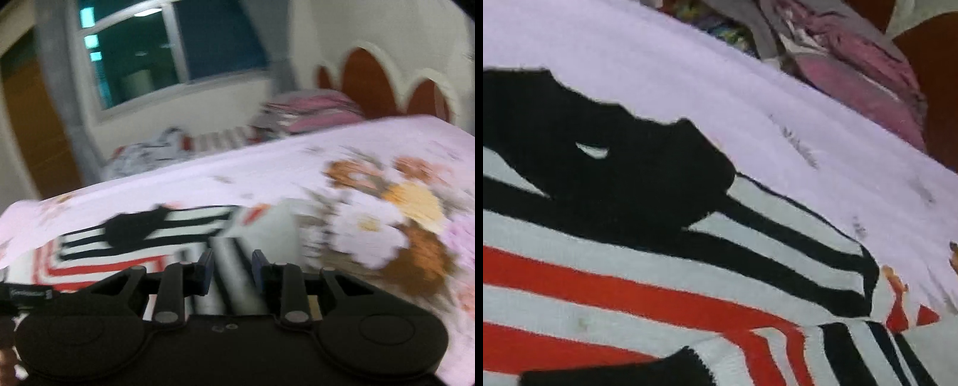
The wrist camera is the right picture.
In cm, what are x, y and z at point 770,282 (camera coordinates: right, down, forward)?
(2.7, 4.7, 28.9)

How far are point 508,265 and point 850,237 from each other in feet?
0.87

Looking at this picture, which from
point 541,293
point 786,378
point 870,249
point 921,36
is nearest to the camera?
point 541,293

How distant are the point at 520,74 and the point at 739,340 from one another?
0.19m

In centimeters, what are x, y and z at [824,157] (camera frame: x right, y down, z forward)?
(9.5, -3.5, 48.2)

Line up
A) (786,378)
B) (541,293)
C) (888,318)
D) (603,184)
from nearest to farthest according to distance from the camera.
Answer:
(541,293) < (786,378) < (603,184) < (888,318)

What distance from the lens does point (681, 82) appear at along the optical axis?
0.41 m

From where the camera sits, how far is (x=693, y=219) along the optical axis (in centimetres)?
28.6

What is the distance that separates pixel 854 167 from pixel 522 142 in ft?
1.13

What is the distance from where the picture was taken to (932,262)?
486 millimetres

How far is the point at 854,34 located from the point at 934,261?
0.82 meters

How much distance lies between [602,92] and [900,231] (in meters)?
0.30

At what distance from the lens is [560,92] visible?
0.30 metres

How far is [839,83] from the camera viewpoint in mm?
1089

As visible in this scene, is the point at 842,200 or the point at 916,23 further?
the point at 916,23

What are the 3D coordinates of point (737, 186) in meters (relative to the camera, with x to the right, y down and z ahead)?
(0.011, -0.004, 0.339)

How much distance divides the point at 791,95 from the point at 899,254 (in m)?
0.19

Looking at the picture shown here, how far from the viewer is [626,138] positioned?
303mm

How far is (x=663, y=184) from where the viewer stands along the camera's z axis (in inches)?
11.50

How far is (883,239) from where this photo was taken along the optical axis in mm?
444

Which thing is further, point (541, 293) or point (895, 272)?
point (895, 272)

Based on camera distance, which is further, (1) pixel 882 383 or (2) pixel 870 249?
(2) pixel 870 249

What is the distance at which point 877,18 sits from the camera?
1.84 meters
